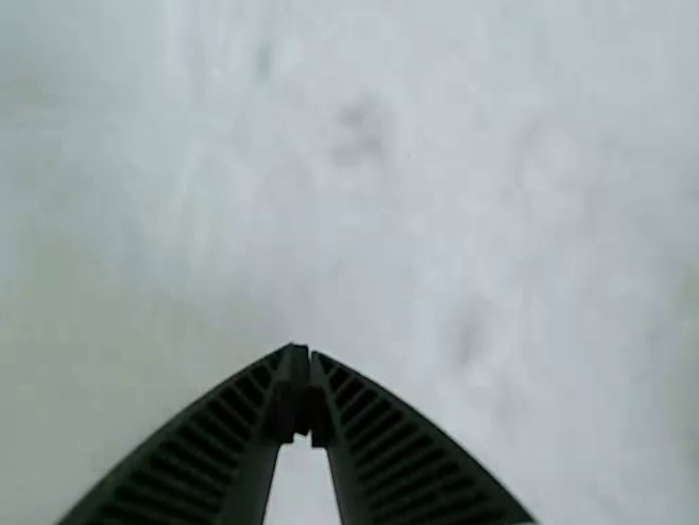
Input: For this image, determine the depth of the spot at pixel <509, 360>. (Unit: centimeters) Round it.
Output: It's roughly 15 centimeters from the lens.
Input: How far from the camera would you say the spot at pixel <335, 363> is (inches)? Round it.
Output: Approximately 5 inches.
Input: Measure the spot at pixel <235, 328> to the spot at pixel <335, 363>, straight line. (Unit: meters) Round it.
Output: It comes to 0.04 meters.
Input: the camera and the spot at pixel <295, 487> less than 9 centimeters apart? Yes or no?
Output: No.
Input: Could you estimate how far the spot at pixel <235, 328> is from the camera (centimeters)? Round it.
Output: It's roughly 16 centimeters from the lens.
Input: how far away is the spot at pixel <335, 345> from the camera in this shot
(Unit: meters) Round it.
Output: Approximately 0.15 meters.
